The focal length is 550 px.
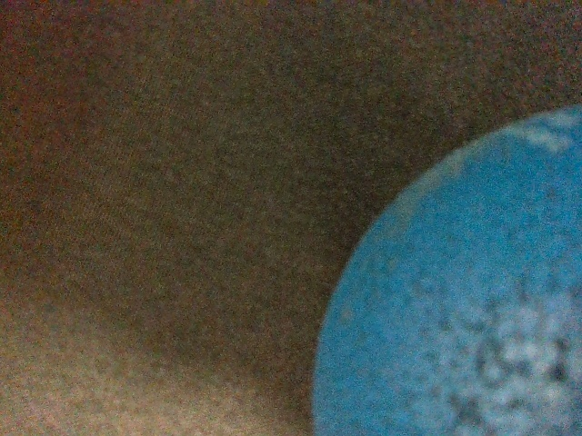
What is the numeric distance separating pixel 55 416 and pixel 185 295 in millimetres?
28

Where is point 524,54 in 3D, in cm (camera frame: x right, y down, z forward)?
(3.5, -2.5, 8.5)

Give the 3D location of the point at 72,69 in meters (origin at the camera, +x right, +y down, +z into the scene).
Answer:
(-0.034, -0.023, 0.087)

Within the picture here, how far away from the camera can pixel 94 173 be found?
0.087 m

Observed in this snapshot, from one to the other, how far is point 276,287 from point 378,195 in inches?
0.84

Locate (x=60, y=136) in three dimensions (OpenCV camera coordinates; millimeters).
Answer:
(-36, -13, 87)

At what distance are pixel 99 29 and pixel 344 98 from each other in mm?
39

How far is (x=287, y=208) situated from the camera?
86mm

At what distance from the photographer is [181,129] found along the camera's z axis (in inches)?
3.41

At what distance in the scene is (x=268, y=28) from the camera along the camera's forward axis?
8.6 cm

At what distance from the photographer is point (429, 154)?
86 mm

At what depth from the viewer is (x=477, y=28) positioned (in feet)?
0.280

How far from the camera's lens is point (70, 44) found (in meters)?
0.087

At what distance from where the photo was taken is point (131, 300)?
0.087 meters

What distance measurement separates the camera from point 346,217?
0.282ft

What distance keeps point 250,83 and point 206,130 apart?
10 mm

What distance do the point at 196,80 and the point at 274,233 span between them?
0.088ft

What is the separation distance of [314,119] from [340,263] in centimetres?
2.3
